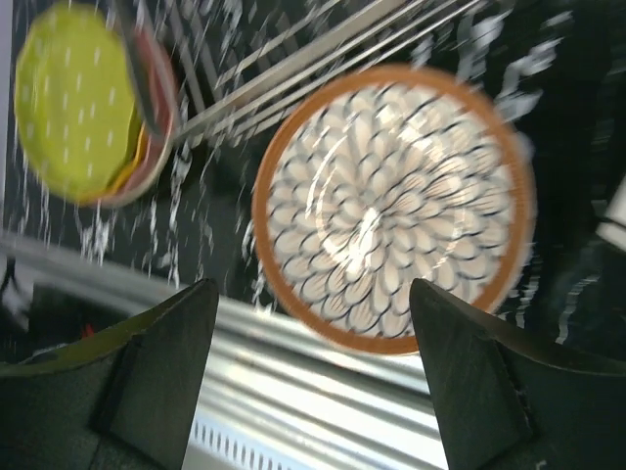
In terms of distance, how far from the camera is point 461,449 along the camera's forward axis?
9.8cm

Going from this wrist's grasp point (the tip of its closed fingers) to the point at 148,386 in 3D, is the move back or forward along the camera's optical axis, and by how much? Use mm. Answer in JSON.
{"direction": "back", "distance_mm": 61}

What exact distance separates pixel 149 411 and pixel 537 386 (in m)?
0.082

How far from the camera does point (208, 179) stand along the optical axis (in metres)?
0.405

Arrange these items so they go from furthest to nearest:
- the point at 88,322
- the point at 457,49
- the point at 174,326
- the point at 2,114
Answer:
the point at 2,114 > the point at 88,322 > the point at 457,49 > the point at 174,326

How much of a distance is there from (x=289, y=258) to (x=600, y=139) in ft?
0.776

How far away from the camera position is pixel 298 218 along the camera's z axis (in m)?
0.323

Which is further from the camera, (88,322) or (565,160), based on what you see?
(88,322)

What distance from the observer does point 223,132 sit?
0.393 metres

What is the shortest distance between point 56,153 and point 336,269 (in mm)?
370

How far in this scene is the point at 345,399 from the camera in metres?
0.339

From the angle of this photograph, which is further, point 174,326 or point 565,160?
point 565,160

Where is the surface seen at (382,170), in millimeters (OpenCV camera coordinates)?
(51, -53, 297)

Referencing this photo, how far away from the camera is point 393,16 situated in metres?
0.310

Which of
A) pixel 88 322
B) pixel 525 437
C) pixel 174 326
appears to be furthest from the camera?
pixel 88 322

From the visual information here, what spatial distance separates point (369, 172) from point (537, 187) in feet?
0.395

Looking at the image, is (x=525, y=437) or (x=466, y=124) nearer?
(x=525, y=437)

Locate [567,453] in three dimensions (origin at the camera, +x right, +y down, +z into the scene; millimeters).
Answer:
(40, 35, 61)

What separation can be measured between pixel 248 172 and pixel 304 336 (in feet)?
0.550

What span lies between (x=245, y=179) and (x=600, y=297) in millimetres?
306

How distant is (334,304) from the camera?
1.011 ft

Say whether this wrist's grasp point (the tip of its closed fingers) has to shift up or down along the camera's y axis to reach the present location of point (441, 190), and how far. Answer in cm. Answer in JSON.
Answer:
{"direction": "up", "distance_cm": 5.5}

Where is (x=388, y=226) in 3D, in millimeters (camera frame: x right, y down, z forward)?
(56, -10, 297)

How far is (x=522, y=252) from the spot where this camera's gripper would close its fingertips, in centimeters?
15.3

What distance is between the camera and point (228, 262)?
396 mm

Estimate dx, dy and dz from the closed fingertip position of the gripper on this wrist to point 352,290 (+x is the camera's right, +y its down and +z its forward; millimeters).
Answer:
(30, 22, 159)

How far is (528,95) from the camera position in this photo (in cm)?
26.8
